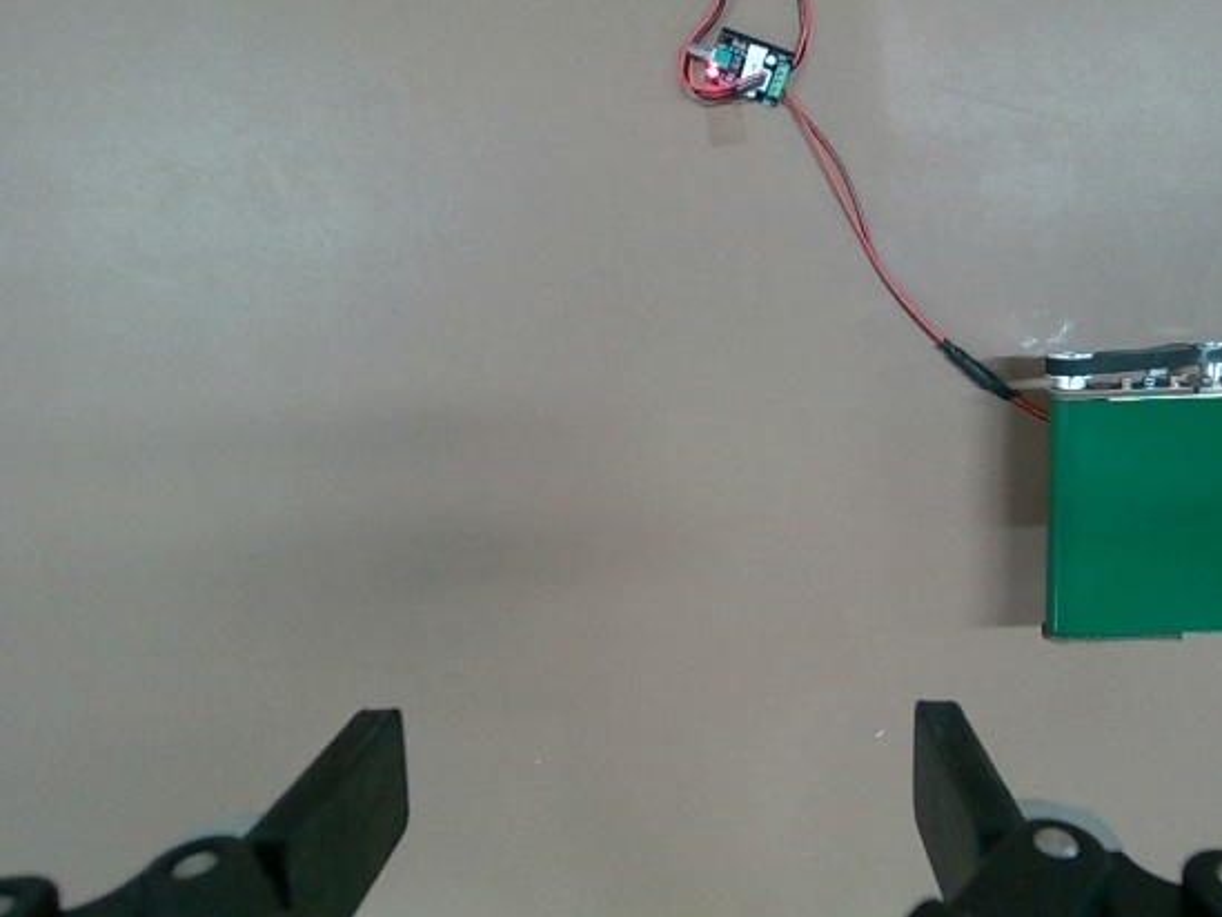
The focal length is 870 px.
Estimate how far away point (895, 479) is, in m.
0.588
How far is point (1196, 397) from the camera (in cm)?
50.3
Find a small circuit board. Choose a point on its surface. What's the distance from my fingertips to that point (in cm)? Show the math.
Where the fingertips would meet: at (665, 725), depth ≈ 16.4 cm
Small circuit board: at (740, 56), depth ≈ 53.7 cm
Forward = object depth - fingertip depth = 53.7 - 16.4 = 37.3 cm
Right of the fingertips ≈ 2.3 cm
Down from the fingertips ≈ -27.6 cm
Straight-line distance = √(forward² + right² + down²) = √(37.3² + 2.3² + (-27.6)²) = 46.5 cm
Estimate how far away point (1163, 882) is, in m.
0.105
